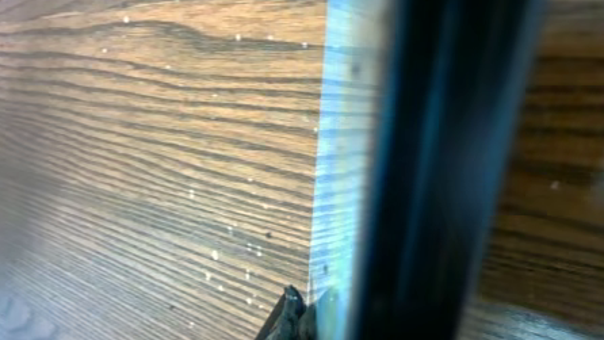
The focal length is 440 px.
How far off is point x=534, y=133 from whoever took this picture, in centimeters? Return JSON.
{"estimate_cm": 8.3}
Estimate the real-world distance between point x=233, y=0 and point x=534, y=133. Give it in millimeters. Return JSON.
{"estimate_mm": 88}
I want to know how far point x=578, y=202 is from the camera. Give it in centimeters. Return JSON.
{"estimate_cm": 8.1}
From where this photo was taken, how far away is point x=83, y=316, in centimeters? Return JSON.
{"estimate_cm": 23.9}
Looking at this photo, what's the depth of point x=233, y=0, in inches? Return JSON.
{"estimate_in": 5.0}
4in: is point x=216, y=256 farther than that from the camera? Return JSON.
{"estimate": true}
